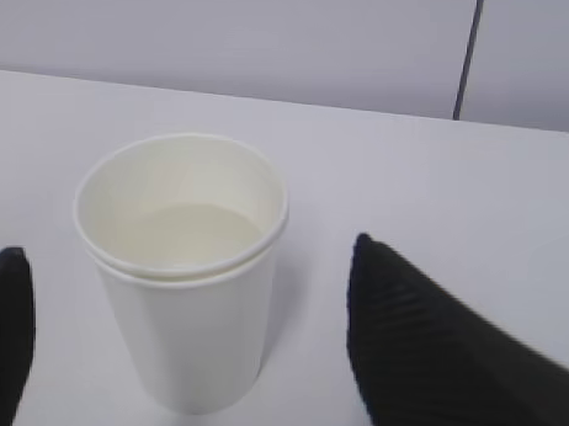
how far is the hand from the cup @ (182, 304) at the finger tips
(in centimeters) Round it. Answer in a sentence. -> The cup @ (182, 304) lies roughly 7 centimeters from the fingertips.
